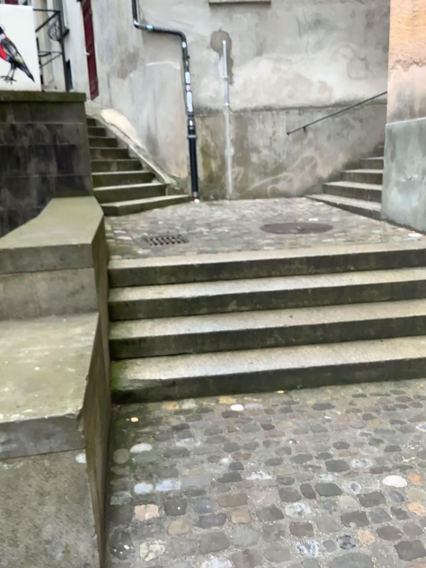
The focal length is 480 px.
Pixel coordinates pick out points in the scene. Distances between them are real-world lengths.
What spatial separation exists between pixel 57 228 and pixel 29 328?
70 cm

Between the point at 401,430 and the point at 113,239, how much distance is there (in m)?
2.92

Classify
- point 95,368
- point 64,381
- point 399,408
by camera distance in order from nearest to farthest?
1. point 64,381
2. point 95,368
3. point 399,408

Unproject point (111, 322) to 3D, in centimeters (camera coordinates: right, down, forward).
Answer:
(-67, 29, 317)

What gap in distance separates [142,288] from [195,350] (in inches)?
26.8

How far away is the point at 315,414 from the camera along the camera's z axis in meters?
2.54

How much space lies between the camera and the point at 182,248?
3.99 m

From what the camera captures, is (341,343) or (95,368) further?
(341,343)

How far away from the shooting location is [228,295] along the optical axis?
337 centimetres

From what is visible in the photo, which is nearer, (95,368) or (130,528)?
(130,528)

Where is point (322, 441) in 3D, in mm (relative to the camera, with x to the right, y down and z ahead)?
(532, 794, 2305)

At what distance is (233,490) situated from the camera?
78.2 inches

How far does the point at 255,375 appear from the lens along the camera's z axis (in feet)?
9.37

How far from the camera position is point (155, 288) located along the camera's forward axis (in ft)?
11.1

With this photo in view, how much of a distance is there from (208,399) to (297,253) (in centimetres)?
151

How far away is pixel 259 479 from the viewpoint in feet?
6.71

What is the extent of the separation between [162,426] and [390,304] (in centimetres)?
184

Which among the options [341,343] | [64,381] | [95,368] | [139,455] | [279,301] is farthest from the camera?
[279,301]

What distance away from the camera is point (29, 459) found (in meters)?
1.40

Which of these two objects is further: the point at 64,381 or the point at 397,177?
the point at 397,177

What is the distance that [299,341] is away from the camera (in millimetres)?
3066

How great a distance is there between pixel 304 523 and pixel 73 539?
0.85 m

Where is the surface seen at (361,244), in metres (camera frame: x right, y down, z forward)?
(1.23, -0.28, 3.90)
